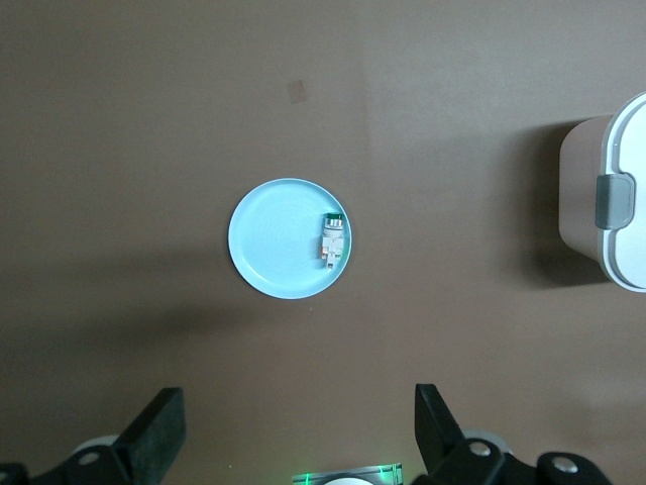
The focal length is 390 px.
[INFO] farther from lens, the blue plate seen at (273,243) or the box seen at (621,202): The blue plate
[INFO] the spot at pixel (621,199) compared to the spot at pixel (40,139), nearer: The spot at pixel (621,199)
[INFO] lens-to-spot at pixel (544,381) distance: 65.8 cm
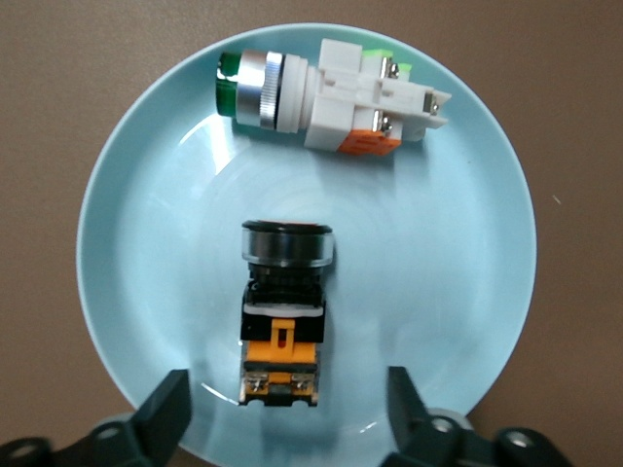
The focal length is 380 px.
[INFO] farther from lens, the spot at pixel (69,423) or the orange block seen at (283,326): The spot at pixel (69,423)
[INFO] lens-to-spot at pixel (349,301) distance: 16.6 cm
